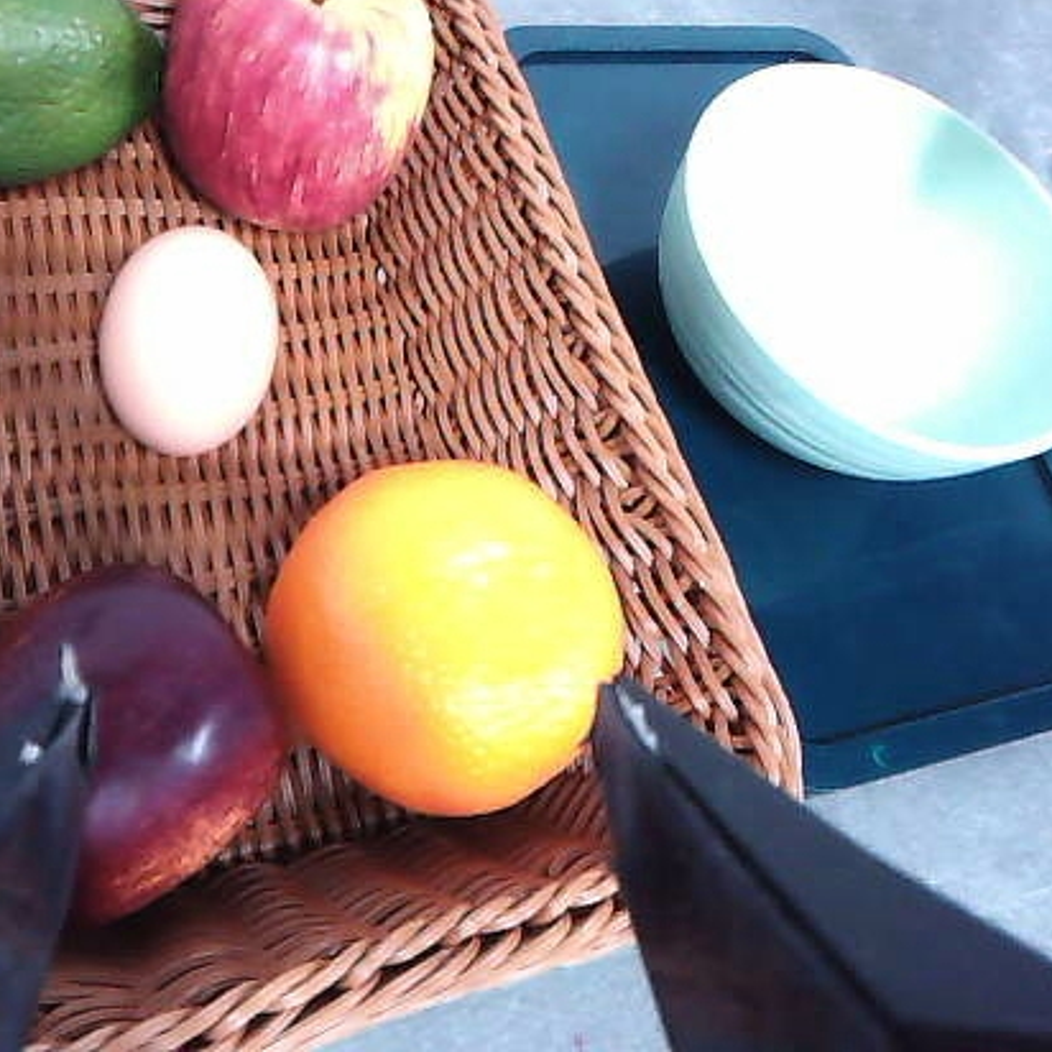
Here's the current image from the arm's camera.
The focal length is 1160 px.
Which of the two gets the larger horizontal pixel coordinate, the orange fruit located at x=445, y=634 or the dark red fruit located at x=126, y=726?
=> the orange fruit
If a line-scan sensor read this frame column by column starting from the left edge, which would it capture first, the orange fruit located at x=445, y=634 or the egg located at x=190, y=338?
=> the egg
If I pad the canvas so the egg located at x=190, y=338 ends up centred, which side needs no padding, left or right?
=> right
